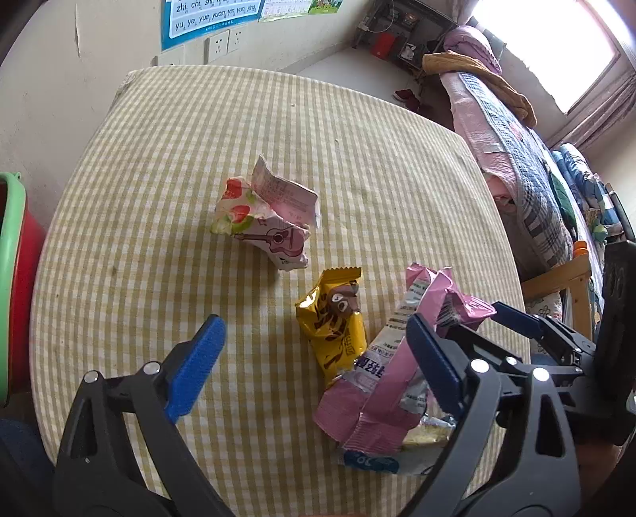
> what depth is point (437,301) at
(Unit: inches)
5.2 inches
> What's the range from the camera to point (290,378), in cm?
13.7 centimeters
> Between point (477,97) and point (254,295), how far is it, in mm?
911 millimeters
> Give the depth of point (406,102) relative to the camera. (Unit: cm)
124.6 centimeters
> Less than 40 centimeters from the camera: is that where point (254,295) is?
yes
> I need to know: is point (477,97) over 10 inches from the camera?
yes
